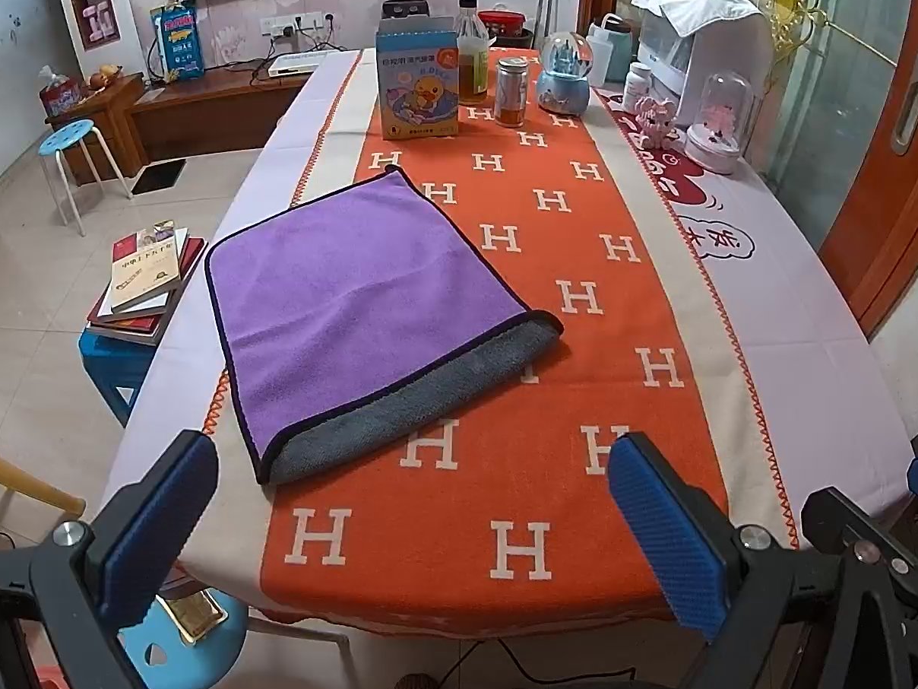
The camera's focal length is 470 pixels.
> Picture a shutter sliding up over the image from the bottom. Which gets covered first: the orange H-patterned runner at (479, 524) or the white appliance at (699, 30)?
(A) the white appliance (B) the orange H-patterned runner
B
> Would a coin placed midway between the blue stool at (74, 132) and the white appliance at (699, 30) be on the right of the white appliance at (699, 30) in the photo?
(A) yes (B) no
B
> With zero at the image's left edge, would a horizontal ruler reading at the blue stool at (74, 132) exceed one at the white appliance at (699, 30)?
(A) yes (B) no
B
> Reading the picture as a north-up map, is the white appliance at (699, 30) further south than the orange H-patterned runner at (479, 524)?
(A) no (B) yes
A
